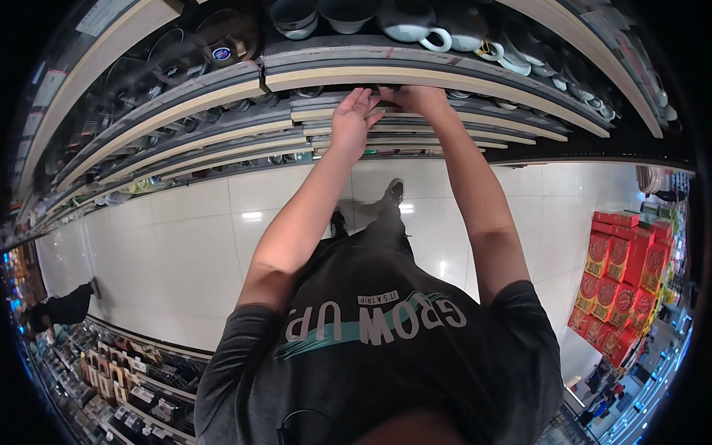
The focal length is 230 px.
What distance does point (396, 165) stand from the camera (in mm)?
1318

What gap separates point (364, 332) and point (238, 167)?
1.234m

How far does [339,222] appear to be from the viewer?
4.425ft

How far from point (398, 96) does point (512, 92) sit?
23.7 centimetres

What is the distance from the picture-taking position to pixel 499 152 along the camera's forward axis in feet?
3.359

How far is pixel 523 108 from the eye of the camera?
45.3 centimetres

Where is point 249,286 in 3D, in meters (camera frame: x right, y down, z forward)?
(-0.151, 0.089, 0.295)

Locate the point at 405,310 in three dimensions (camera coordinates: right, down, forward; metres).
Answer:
(0.060, 0.107, 0.264)

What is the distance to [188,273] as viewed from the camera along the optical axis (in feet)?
4.712

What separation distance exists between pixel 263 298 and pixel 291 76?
0.307 m

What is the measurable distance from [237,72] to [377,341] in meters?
0.394

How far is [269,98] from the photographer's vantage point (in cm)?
43.9

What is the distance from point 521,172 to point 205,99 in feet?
6.357

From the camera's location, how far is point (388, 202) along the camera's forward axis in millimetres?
1299

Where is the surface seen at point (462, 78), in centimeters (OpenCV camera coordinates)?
(16.1, -22.0, 27.3)

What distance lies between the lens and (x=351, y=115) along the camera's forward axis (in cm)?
35.3

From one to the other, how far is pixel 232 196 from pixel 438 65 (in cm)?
139.2

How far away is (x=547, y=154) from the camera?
78.9 centimetres
